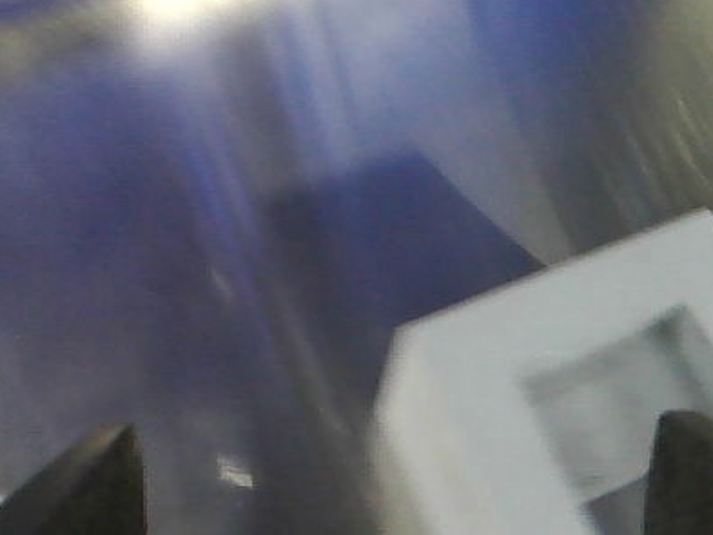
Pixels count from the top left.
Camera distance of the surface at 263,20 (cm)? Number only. 37
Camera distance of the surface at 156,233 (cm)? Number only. 32
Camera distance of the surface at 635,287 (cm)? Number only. 23
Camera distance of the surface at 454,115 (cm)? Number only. 35
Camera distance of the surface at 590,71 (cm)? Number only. 36
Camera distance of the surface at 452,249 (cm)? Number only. 31
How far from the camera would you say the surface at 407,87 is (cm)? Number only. 35
